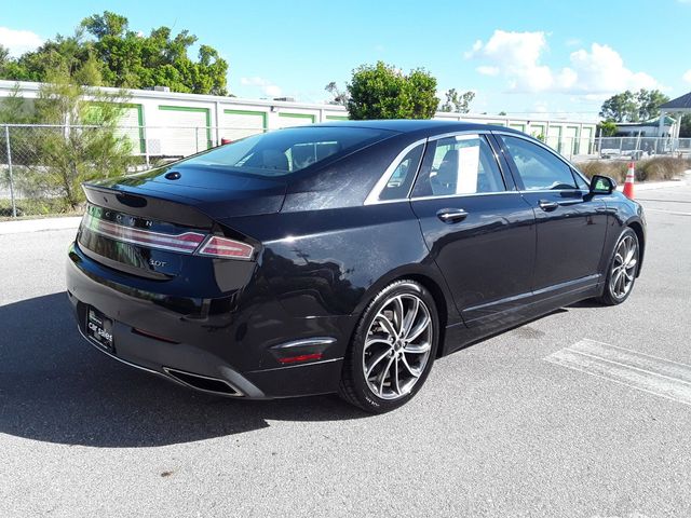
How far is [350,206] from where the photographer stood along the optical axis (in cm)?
316

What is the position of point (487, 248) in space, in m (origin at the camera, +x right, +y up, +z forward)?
(0.91, 0.07, 3.80)

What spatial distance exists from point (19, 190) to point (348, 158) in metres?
9.47

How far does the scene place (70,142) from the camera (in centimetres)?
1077

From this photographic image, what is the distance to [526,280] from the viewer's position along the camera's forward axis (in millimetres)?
4203

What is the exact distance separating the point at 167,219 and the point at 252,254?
467 mm

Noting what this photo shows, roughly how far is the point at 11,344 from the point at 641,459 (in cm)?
400

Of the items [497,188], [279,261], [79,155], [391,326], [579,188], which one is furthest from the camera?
[79,155]

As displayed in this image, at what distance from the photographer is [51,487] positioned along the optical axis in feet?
8.53

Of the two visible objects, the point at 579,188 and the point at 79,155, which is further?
the point at 79,155

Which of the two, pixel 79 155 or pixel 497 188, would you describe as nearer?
pixel 497 188

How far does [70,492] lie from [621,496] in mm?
2408

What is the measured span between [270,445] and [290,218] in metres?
1.15

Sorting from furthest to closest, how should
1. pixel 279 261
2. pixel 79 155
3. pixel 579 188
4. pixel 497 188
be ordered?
pixel 79 155 > pixel 579 188 > pixel 497 188 > pixel 279 261

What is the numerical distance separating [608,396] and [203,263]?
8.50ft

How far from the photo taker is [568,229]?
14.9ft

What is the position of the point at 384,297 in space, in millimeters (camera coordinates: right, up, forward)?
(210, -204, 3178)

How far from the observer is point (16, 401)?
3.34 meters

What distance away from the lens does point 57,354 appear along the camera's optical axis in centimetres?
402

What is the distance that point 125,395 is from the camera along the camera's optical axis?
347cm

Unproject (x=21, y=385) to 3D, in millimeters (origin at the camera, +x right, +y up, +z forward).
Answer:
(-1928, -754, 3545)

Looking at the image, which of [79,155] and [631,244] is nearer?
[631,244]

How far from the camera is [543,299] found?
443cm
